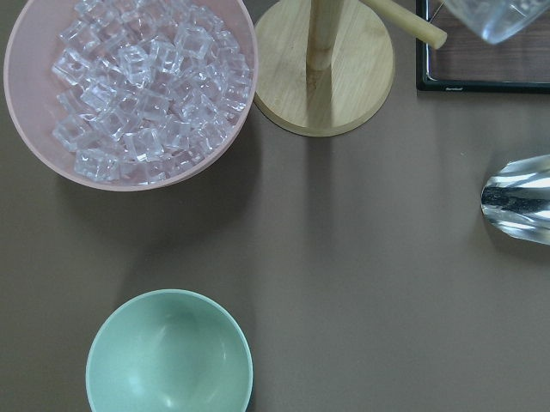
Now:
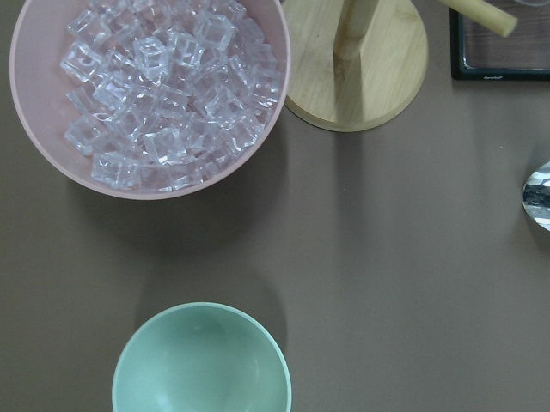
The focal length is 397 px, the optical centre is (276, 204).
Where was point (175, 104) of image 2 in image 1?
[156, 107]
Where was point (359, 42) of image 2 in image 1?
[327, 54]
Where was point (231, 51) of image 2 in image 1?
[209, 59]
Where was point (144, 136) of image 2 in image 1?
[125, 135]
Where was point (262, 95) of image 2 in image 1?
[235, 100]
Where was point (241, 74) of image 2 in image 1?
[217, 81]
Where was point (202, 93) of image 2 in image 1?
[181, 98]
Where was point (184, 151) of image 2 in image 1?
[161, 150]
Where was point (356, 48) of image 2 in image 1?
[325, 59]
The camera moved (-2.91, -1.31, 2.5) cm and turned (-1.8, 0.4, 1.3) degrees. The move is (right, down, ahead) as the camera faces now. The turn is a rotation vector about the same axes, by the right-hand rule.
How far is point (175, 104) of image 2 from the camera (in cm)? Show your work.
Match in image 1: (156, 107)
Lens distortion: small
Corrected for the turn = (156, 107) rotated by (1.8, -0.4, -1.3) degrees = (150, 96)
Shift in x = 150 - 175 = -25 px
Pixels from centre = 150 - 276 = -126 px
Depth = (focal length * move right - pixels from centre * move ahead) / shift = (397 * (-2.91) - (-126) * 2.5) / (-25) = (-1155.27 - (-315)) / (-25) = -840.27 / (-25) = 33.6 cm
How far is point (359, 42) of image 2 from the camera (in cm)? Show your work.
Match in image 1: (327, 54)
Lens distortion: small
Corrected for the turn = (327, 54) rotated by (1.8, -0.4, -1.3) degrees = (321, 39)
Shift in x = 321 - 359 = -38 px
Pixels from centre = 321 - 276 = 45 px
Depth = (focal length * move right - pixels from centre * move ahead) / shift = (397 * (-2.91) - 45 * 2.5) / (-38) = (-1155.27 - 112.5) / (-38) = -1267.77 / (-38) = 33.4 cm
